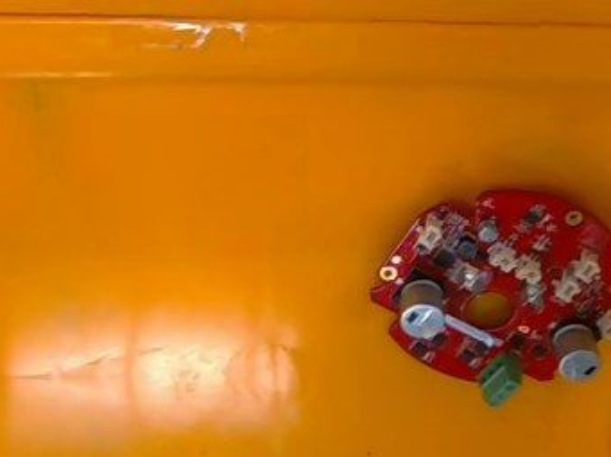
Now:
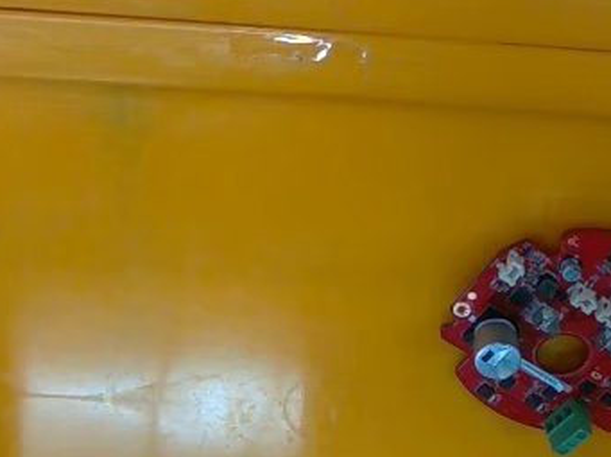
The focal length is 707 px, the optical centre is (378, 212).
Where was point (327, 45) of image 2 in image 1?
[204, 32]
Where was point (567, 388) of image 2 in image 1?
[497, 342]
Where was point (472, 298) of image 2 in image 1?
[396, 262]
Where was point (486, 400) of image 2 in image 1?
[421, 358]
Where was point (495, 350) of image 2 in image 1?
[418, 311]
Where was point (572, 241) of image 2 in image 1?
[487, 202]
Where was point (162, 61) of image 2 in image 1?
[46, 56]
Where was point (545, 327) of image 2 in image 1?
[469, 286]
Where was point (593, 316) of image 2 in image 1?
[513, 273]
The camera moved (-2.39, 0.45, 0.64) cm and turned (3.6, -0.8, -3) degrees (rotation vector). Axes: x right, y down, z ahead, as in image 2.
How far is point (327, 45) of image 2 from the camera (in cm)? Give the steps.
Same point in image 1: (204, 32)
Lens distortion: small
Corrected for the turn = (204, 32) rotated by (-3.6, 0.8, 3) degrees = (225, 71)
Shift in x = 225 - 327 = -102 px
Pixels from centre = 225 - 378 = -153 px
Depth = (focal length * move right - pixels from centre * move ahead) / shift = (707 * (-2.39) - (-153) * 0.64) / (-102) = (-1689.73 - (-97.92)) / (-102) = -1591.81 / (-102) = 15.6 cm
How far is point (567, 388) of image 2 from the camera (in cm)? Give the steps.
Same point in image 1: (497, 342)
Lens distortion: small
Corrected for the turn = (497, 342) rotated by (-3.6, 0.8, 3) degrees = (501, 395)
Shift in x = 501 - 567 = -66 px
Pixels from centre = 501 - 378 = 123 px
Depth = (focal length * move right - pixels from centre * move ahead) / shift = (707 * (-2.39) - 123 * 0.64) / (-66) = (-1689.73 - 78.72) / (-66) = -1768.45 / (-66) = 26.8 cm
